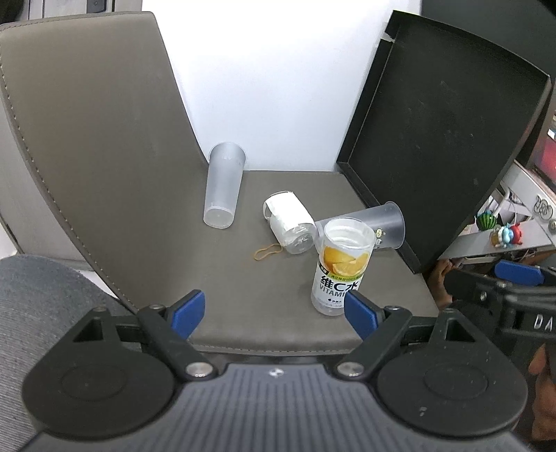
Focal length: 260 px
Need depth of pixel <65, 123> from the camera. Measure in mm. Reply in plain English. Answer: Looking through the camera, pixel <65, 123> is about 161 millimeters away.
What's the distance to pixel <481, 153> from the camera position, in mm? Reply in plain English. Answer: In this image, the depth of pixel <481, 153> is roughly 297 millimeters.
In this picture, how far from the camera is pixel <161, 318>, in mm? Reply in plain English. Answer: The picture puts pixel <161, 318> at a depth of 85 millimeters.
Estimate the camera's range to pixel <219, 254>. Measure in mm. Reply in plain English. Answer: The scene depth at pixel <219, 254> is 428 millimeters.
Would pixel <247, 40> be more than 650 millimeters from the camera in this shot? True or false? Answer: False
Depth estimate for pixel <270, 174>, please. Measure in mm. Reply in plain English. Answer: From the viewpoint of this photo, pixel <270, 174> is 603 millimeters away.
